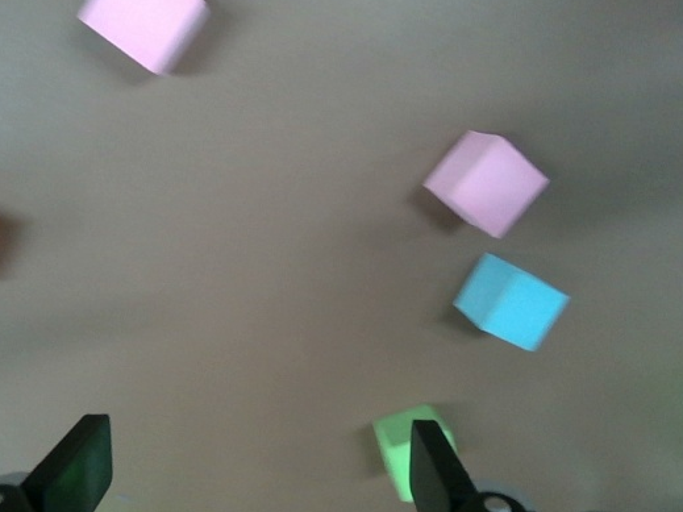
Query: If the left and right halves of the photo were swapped, would the light blue block near <504, 299> end up in the right half?
a) no
b) yes
Result: a
Query: Suppose a gust pushed the pink block near <138, 8> rightward in the camera's view. Would that bring it nearer to the light blue block near <504, 299> side to side?
a) no
b) yes
Result: b
Query: Shifting the gripper to the camera's right: is that moving closer to the pink block near <138, 8>?
a) no
b) yes
Result: a
Query: In pixel coordinates where y counts downward from the top row, which of the pink block near <138, 8> or the light blue block near <504, 299> has the smaller y value?
a) the pink block
b) the light blue block
Result: a
